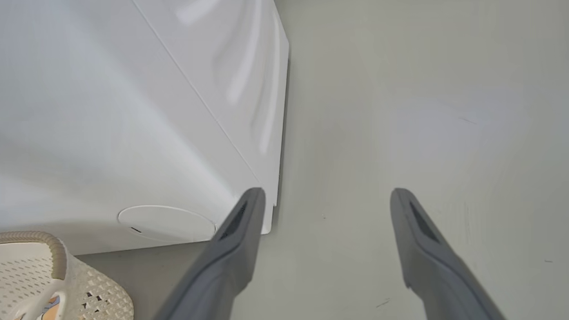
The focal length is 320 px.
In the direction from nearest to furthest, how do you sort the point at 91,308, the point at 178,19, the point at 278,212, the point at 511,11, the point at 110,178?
1. the point at 178,19
2. the point at 110,178
3. the point at 91,308
4. the point at 278,212
5. the point at 511,11

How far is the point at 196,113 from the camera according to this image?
26.1 centimetres

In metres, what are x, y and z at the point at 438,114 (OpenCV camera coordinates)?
(0.210, -0.062, 0.411)

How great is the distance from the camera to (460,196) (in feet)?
1.12

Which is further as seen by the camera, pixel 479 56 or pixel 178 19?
pixel 479 56

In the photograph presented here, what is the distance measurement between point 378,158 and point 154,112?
0.935 feet

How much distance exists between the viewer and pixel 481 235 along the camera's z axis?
313mm

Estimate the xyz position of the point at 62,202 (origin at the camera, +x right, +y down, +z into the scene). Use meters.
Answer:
(-0.222, 0.042, 0.337)

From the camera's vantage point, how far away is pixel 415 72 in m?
0.47

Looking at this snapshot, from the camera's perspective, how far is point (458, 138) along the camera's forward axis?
38.0cm

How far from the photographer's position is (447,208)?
34.1 centimetres

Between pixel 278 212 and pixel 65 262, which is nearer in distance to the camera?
pixel 65 262

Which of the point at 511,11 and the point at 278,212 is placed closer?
the point at 278,212

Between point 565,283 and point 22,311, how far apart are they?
652 mm

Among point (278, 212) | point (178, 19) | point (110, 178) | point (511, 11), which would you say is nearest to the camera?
point (178, 19)

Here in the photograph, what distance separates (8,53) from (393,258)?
0.35 meters

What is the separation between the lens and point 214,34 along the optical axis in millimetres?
304

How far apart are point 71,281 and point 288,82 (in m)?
0.40

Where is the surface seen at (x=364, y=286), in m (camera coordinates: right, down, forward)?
(0.084, 0.133, 0.331)

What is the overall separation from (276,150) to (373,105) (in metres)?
0.16

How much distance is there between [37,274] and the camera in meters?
0.43

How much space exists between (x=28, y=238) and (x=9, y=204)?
1.62 inches

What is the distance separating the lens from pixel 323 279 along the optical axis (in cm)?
35.2
